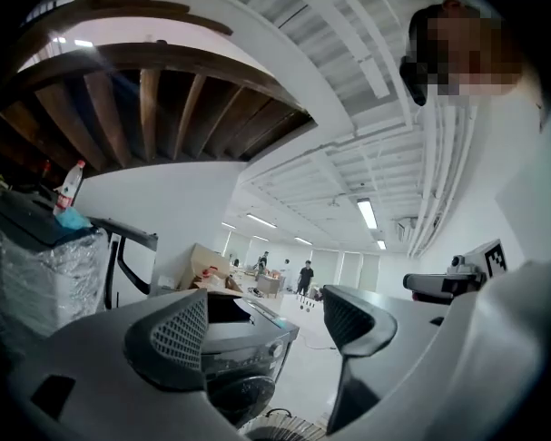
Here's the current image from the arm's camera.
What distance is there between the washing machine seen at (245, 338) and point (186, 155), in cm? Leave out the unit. 182.9
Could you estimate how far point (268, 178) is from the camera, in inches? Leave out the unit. 96.5
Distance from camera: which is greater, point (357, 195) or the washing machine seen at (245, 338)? point (357, 195)
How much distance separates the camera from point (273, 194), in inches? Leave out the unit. 120.5
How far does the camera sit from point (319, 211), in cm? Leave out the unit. 326.2
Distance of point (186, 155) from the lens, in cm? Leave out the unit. 136.8
